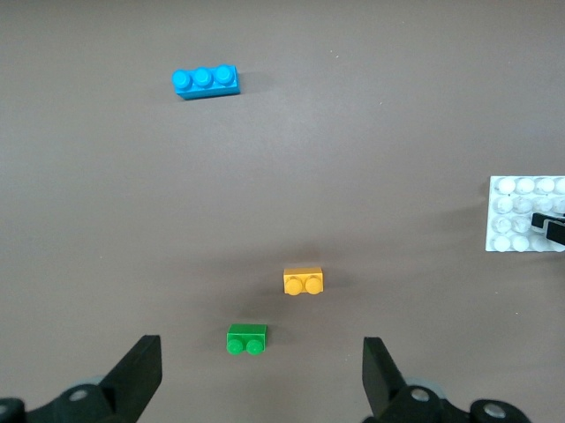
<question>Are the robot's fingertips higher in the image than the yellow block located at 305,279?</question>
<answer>No.</answer>
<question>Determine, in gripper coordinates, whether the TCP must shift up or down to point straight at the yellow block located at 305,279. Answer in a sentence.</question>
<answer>Move the gripper down.</answer>
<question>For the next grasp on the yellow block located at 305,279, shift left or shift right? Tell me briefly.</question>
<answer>Going by the photo, right.</answer>
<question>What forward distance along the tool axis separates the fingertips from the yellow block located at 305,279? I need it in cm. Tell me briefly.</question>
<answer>38.8 centimetres forward.</answer>
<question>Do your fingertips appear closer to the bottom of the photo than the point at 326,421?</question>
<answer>No.</answer>
